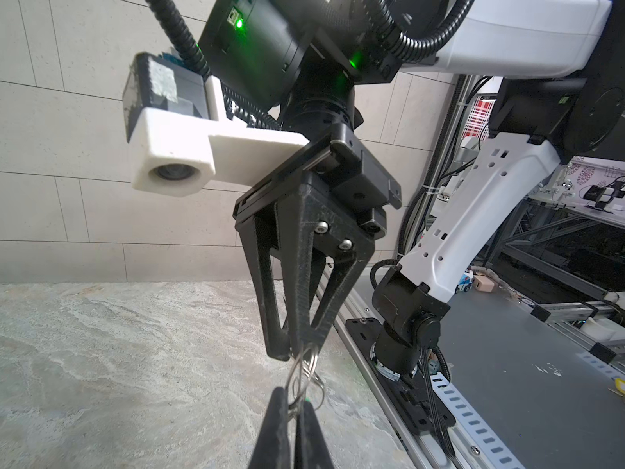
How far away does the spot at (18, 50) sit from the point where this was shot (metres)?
approximately 0.362 m
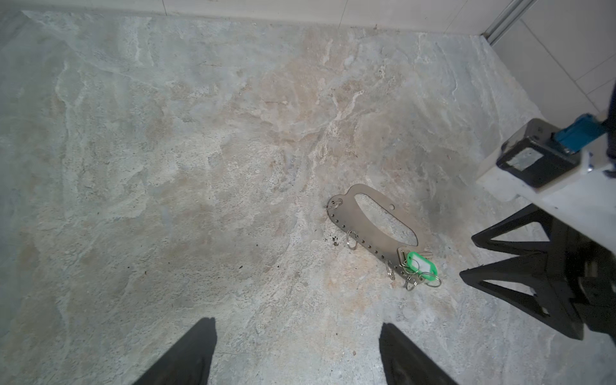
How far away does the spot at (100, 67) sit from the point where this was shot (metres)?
approximately 0.280 m
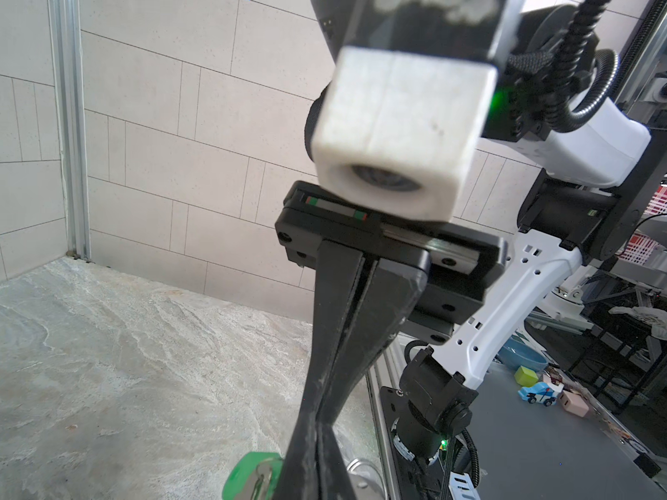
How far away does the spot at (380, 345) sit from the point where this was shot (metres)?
approximately 0.114 m
